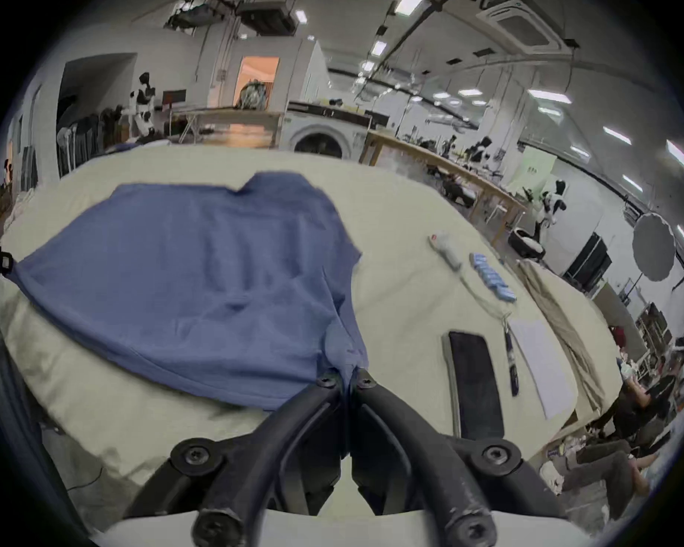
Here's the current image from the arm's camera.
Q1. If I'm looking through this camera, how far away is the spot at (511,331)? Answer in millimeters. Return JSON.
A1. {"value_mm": 297}

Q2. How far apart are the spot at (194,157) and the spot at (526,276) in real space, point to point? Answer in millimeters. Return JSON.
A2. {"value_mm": 1950}

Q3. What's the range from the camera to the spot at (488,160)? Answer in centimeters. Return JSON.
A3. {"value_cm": 303.8}

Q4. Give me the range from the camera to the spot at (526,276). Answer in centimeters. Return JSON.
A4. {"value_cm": 107.8}

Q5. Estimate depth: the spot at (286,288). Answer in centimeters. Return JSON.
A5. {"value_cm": 24.7}

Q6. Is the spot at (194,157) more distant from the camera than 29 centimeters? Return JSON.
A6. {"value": true}

